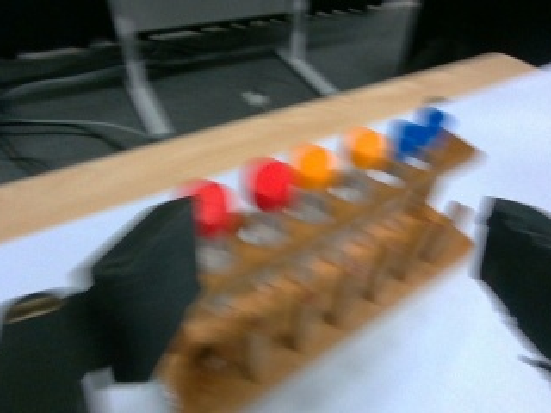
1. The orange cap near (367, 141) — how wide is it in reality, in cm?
2.1 cm
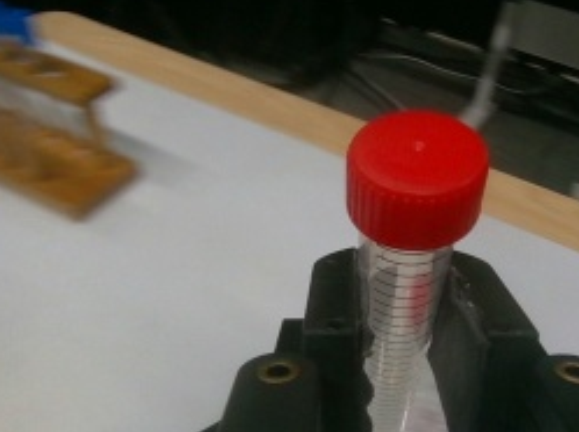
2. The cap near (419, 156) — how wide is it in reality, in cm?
1.7 cm
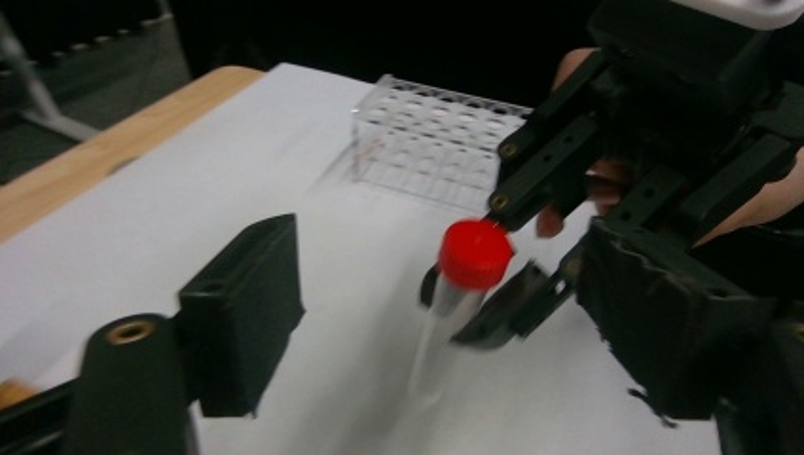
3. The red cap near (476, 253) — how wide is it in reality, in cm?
1.9 cm
